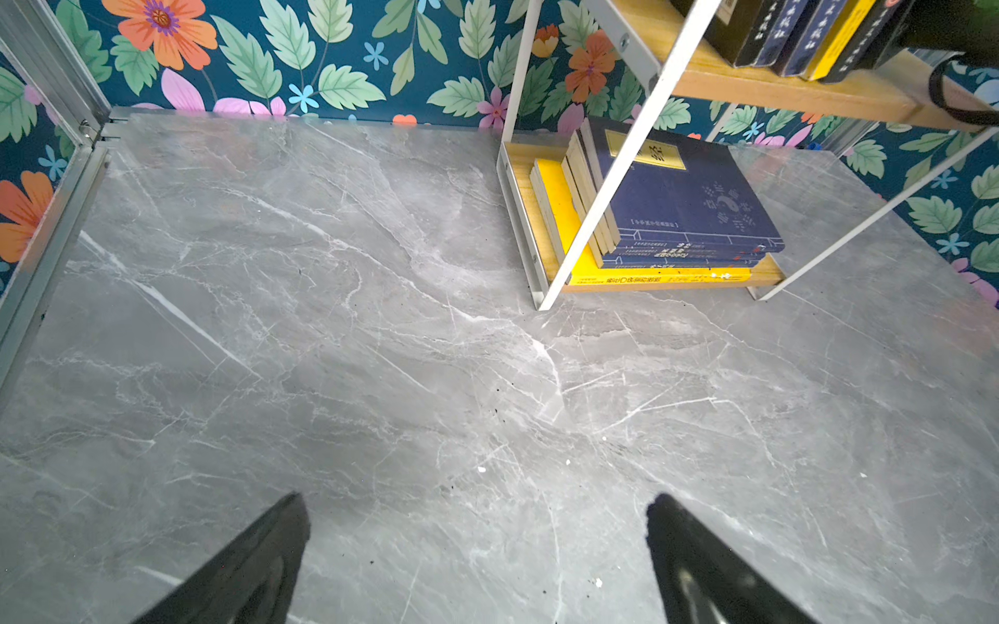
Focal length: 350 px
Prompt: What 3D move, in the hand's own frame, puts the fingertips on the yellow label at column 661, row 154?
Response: right by 0.181 metres; up by 0.064 metres; forward by 0.322 metres

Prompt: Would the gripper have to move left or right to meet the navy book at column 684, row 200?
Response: right

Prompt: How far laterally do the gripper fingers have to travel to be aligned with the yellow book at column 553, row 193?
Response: right by 0.071 metres

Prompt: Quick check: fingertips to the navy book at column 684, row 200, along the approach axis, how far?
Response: about 0.280 metres

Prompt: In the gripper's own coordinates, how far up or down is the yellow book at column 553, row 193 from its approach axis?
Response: up by 0.031 metres

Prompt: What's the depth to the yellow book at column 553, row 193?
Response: about 0.352 metres

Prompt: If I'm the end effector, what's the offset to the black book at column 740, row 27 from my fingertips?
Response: right by 0.134 metres; up by 0.131 metres; forward by 0.162 metres

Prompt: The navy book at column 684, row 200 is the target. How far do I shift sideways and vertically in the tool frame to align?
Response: right by 0.193 metres; up by 0.029 metres

